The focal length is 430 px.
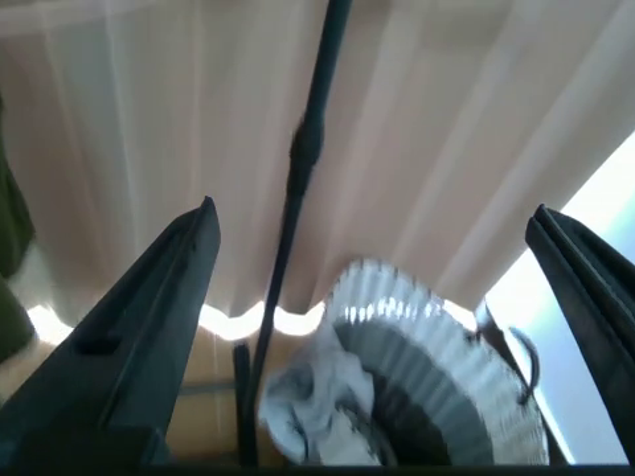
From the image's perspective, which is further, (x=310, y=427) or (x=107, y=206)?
(x=107, y=206)

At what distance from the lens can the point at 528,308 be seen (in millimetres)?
1121

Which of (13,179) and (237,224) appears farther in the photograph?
(237,224)

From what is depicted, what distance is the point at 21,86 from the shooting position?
0.592m

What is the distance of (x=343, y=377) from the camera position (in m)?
0.582

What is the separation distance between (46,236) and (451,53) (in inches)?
30.74

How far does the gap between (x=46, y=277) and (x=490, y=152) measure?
3.048ft

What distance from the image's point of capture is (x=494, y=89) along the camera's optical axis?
2.553ft

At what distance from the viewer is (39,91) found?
602 millimetres

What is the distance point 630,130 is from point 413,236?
0.505m

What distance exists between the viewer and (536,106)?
2.621 feet

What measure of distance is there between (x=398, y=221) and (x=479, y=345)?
0.354m

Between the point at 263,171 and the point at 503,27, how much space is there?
478 millimetres

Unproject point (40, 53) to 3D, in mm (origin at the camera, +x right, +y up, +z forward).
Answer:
(-350, 234, 566)

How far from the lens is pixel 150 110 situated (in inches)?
26.12

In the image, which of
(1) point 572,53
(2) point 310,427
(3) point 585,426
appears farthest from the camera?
(3) point 585,426

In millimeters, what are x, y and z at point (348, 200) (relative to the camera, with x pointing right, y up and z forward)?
(68, 80, 920)

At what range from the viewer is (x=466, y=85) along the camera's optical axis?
76.5 centimetres

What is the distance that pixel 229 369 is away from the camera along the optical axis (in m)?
1.024

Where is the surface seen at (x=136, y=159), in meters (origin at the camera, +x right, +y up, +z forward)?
(-0.294, 0.129, 0.725)

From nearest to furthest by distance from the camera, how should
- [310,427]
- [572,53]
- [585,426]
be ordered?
[310,427]
[572,53]
[585,426]

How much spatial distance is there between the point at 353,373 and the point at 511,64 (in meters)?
0.597
